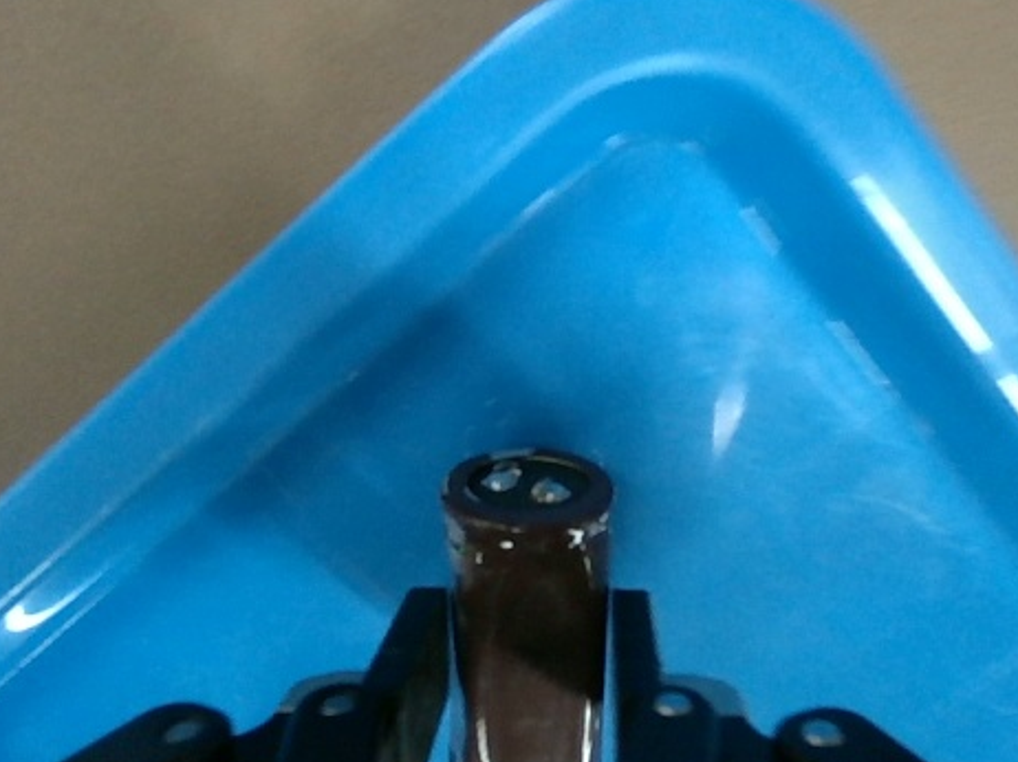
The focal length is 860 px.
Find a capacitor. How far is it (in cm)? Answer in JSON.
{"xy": [523, 657], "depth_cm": 13.6}
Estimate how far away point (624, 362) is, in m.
0.154
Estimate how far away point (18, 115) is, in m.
0.144
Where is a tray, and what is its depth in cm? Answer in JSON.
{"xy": [794, 95], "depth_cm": 11.4}
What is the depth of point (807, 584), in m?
0.169
